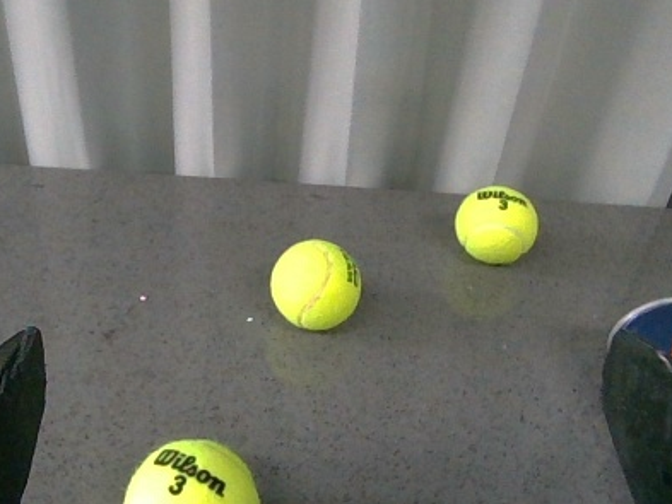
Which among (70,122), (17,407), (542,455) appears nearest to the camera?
(17,407)

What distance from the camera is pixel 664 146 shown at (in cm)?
69.0

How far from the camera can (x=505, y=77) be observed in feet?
2.12

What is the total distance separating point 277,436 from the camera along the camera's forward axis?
425 mm

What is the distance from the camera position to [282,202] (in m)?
0.67

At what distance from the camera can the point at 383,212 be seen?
68.0 cm

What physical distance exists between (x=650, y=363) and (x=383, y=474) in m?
0.34

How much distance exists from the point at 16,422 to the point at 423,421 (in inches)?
15.30

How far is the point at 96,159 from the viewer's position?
686mm

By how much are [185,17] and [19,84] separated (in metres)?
0.19

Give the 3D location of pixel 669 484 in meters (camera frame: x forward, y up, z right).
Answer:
(0.092, -0.029, 0.041)

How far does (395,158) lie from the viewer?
0.71 metres

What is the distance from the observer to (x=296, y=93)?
2.168 feet

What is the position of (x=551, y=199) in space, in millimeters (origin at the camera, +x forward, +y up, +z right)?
(745, 57, 224)

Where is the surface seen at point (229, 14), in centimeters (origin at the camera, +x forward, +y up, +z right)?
(59.8, 21.4, -9.6)

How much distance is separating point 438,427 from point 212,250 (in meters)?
0.25

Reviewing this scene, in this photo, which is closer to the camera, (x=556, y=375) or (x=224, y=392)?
(x=224, y=392)

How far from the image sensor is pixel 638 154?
0.70 metres

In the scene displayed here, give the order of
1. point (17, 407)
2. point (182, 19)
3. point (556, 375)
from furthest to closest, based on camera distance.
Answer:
point (182, 19) > point (556, 375) > point (17, 407)

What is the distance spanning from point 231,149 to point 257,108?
4.9 centimetres

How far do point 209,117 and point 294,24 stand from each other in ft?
0.40

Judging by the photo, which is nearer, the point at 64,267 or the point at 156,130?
the point at 64,267

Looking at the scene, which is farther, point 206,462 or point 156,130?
point 156,130
